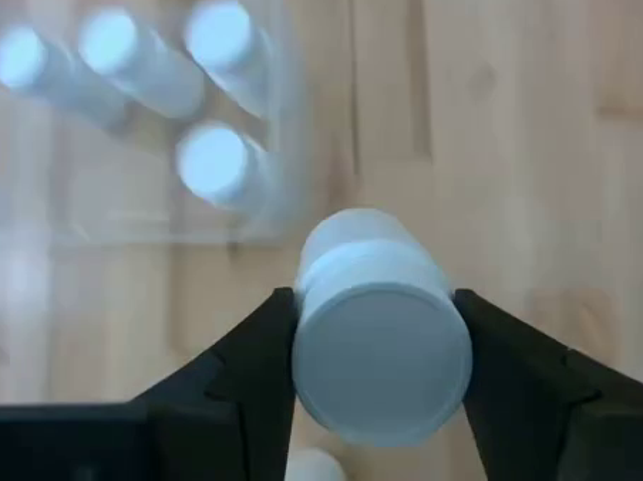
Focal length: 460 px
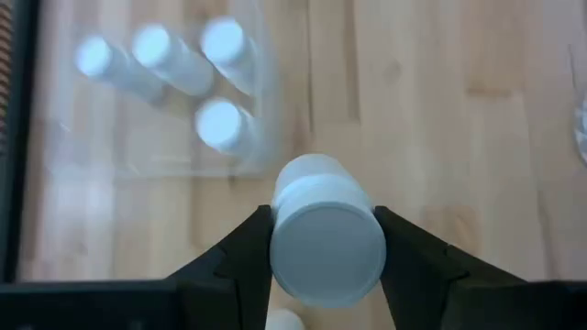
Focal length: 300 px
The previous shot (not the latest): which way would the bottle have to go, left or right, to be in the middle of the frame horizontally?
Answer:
right
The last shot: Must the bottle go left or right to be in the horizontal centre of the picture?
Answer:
right
